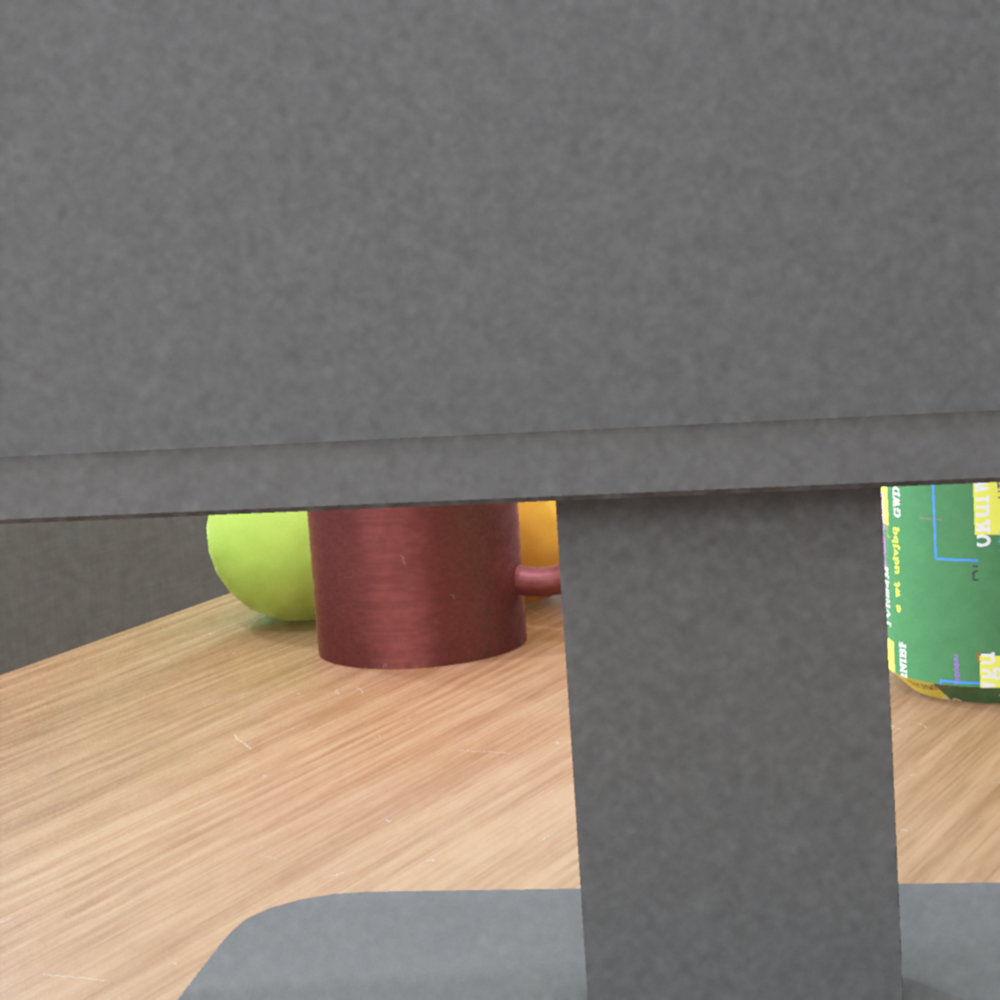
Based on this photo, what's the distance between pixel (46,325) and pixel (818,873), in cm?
~16.2 cm
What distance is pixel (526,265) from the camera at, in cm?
~38.6 cm
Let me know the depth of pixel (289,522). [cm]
~80.6 cm
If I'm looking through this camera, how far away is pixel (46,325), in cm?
~40.1 cm
